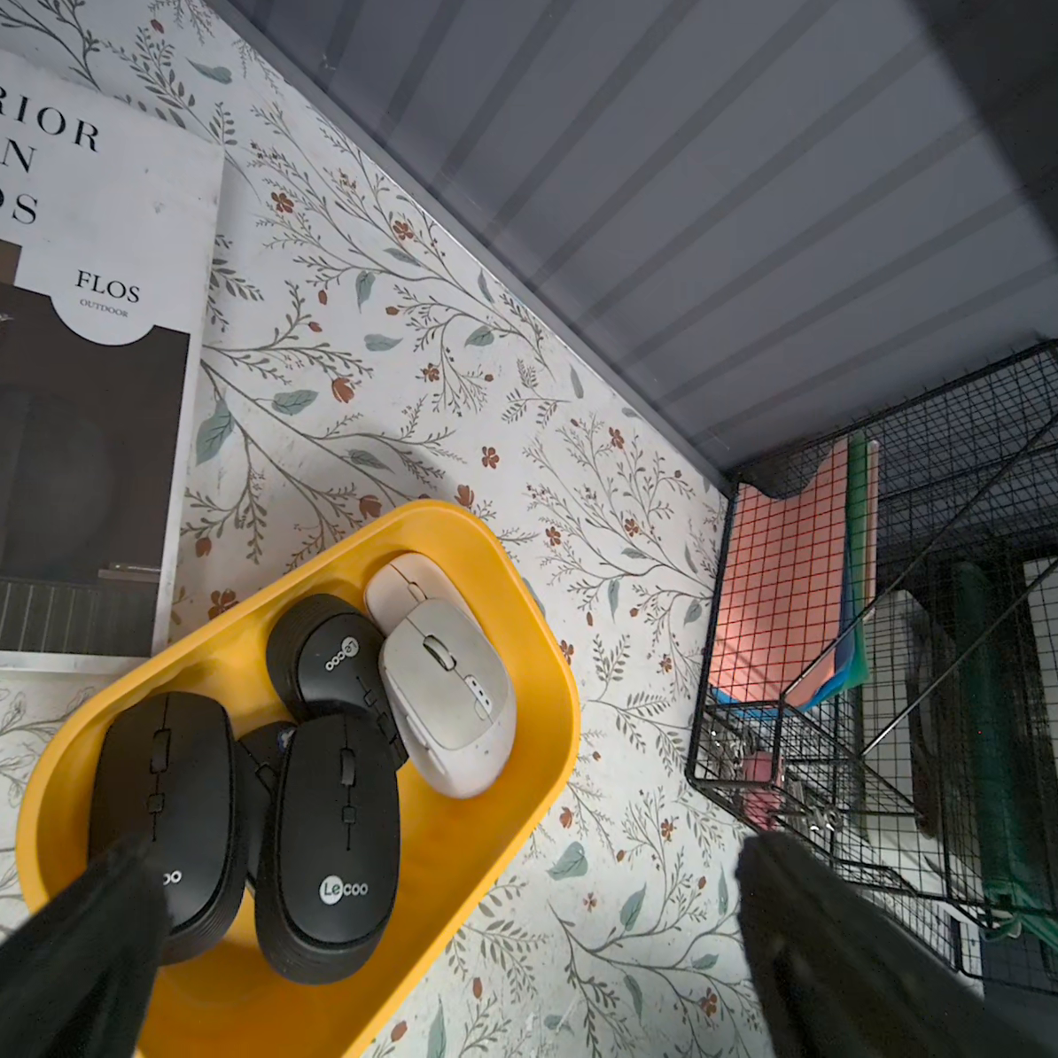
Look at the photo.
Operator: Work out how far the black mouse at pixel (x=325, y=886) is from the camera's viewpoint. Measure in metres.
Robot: Estimated at 0.239 metres.
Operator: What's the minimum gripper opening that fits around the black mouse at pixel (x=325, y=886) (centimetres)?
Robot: Around 5.7 centimetres across.
